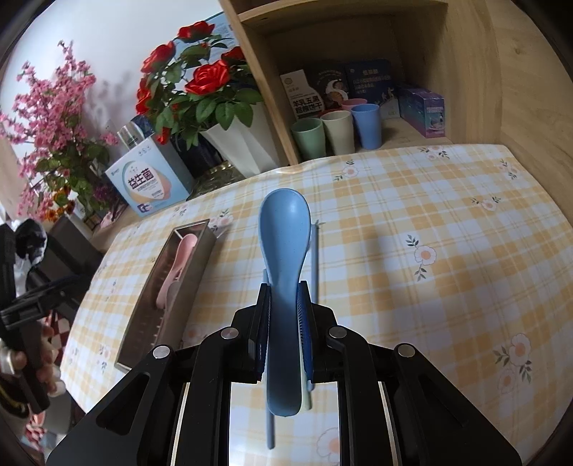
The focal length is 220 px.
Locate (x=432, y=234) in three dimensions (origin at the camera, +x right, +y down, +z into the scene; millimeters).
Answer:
(199, -4, 245)

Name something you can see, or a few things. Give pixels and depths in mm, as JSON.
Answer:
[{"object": "shelf", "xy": [411, 132], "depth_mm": 488}, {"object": "roses", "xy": [201, 79], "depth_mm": 269}, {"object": "tray", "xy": [143, 322], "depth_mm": 286}]

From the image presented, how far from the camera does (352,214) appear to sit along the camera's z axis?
0.324 meters

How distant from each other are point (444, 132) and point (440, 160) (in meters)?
0.186

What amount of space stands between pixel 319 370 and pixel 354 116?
0.507 meters

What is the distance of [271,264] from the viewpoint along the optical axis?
13.5 centimetres

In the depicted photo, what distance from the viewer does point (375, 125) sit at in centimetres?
43.1

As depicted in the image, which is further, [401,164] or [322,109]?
[322,109]

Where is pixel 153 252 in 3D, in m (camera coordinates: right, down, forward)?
(-0.300, 0.035, 0.451)

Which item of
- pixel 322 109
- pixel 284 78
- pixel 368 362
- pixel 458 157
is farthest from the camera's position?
pixel 322 109

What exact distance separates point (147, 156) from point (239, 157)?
320 millimetres

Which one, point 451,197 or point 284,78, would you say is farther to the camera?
point 284,78

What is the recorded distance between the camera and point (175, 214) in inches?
21.24

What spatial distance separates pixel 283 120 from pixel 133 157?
483 mm

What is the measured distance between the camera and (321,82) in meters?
0.476

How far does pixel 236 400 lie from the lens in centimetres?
18.9

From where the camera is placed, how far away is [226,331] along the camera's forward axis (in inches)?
3.07

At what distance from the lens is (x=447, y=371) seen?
136mm
